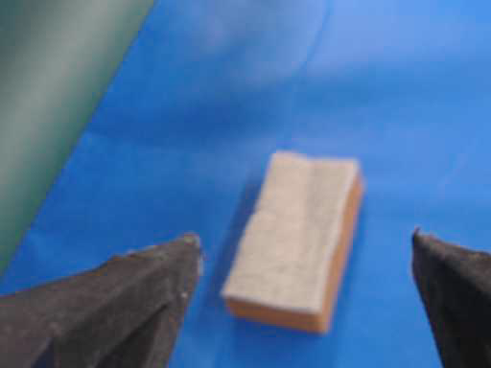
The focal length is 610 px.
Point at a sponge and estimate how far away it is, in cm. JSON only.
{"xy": [292, 240], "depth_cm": 35.5}
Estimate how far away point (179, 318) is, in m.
0.151
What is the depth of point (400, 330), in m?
0.345
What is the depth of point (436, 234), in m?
0.381
